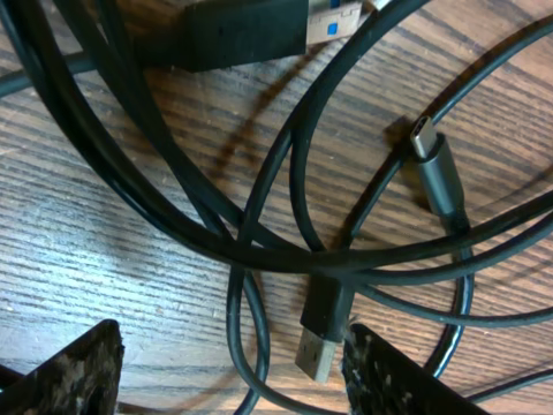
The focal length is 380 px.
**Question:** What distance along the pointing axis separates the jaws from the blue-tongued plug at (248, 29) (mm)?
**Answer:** Approx. 17 mm.

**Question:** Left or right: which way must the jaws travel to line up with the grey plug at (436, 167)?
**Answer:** My answer: right.

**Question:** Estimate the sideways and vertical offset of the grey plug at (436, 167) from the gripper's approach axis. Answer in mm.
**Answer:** The alignment correction needed for the grey plug at (436, 167) in the tool frame is 52 mm right and 39 mm up.

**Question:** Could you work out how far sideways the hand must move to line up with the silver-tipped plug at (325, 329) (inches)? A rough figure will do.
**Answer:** I'd say 1 in right.

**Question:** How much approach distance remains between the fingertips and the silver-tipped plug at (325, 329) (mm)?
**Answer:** Around 6 mm to go.

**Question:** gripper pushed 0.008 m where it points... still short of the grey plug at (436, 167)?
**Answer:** yes

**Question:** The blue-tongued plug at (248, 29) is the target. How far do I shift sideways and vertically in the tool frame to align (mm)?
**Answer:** Move the gripper 3 mm right and 71 mm up.

